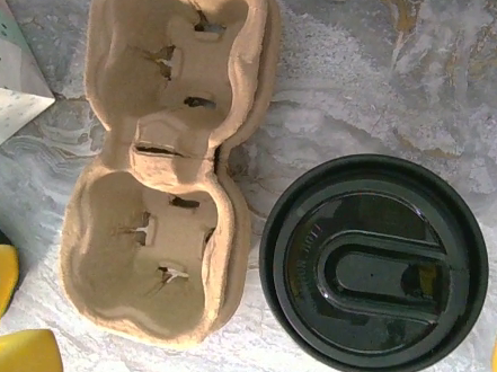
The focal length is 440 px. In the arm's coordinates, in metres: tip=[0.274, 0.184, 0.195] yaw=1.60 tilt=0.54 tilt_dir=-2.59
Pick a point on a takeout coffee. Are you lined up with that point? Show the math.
Takeout coffee: pixel (372, 263)
Spot straight below the gripper: (334, 279)
Error right in the image ≈ 0.015 m
Error up in the image ≈ 0.007 m
Image right, in the arm's axes = (cos(yaw), sin(yaw)) = (cos(1.60), sin(1.60)) = (-0.029, 1.000)
Image up, in the arm's axes = (-sin(yaw), cos(yaw)) = (-1.000, -0.029)
Move = error right * image right + error up * image up = 0.015 * (-0.029, 1.000) + 0.007 * (-1.000, -0.029) = (-0.007, 0.015) m
Goal = tip + move = (0.274, 0.184) + (-0.007, 0.015) = (0.267, 0.199) m
Distance to move = sqrt((-0.007)^2 + 0.015^2) = 0.017 m
Lined up (within 0.02 m)? 0.017 < 0.02, so yes
